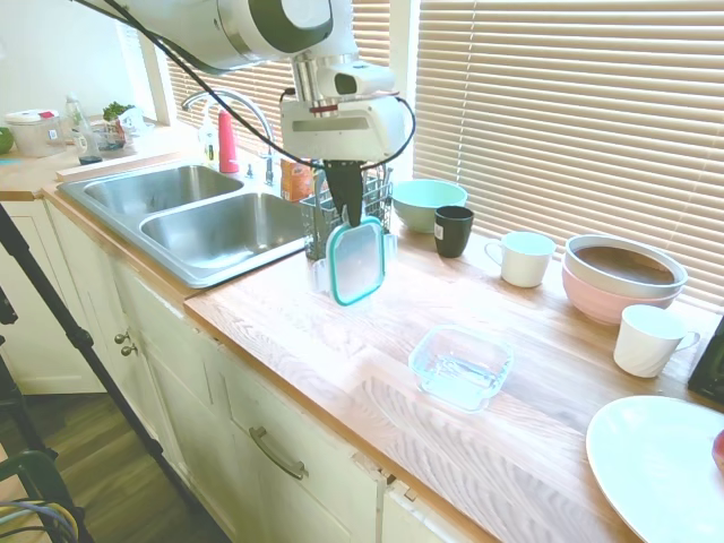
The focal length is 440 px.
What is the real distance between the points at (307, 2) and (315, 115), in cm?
15.5
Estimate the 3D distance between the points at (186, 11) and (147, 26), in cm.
4.4
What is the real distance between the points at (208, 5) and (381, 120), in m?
0.213
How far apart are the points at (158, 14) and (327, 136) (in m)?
0.226
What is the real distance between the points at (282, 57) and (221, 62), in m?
0.083
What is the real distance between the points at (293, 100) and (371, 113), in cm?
15.9
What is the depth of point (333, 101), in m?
0.551
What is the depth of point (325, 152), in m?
0.602
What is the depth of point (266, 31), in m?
0.437
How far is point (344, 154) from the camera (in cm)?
58.2
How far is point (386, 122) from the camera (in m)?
0.519
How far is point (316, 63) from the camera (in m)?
0.522
